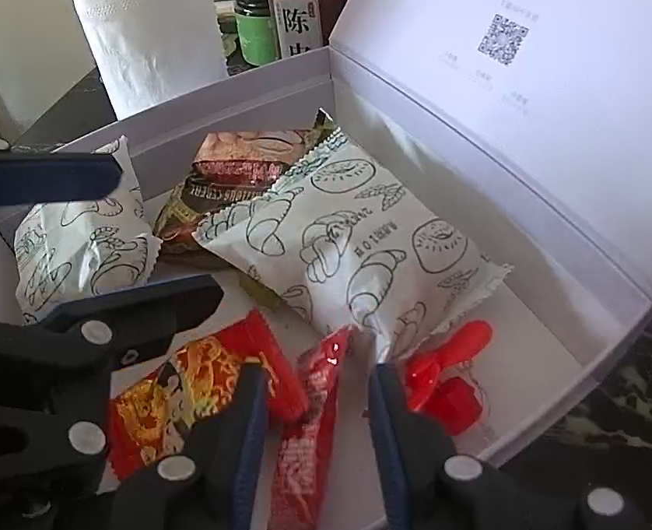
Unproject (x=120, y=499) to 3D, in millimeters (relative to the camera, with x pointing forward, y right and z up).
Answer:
(69, -34, -40)

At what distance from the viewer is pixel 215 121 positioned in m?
0.255

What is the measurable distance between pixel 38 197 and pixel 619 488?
0.238 m

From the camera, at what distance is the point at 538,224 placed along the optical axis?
0.570ft

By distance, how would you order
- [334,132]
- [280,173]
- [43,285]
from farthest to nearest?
[334,132]
[280,173]
[43,285]

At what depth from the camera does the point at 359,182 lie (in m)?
0.184

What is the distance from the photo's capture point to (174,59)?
235 mm

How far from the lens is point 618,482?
0.149 meters

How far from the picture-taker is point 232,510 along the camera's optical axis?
0.074 m

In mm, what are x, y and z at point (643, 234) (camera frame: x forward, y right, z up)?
(137, 108, 10)

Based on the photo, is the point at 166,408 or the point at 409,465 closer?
the point at 409,465

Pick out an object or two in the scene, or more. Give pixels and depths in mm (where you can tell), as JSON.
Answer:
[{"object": "large white croissant-print packet", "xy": [359, 243], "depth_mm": 163}, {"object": "brown cereal packet", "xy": [235, 173], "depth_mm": 218}, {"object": "open white gift box", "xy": [616, 336]}, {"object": "red-yellow packet", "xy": [180, 398], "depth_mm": 164}, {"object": "paper towel roll", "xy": [149, 33], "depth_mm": 219}, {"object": "small red fan", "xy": [437, 375], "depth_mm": 155}]

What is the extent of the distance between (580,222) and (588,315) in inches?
1.46

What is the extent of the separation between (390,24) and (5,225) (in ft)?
0.768

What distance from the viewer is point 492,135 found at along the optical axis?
18.3cm

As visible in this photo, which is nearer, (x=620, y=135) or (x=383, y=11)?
(x=620, y=135)

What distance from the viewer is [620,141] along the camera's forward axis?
0.141 meters

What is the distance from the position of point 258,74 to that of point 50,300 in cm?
16.2
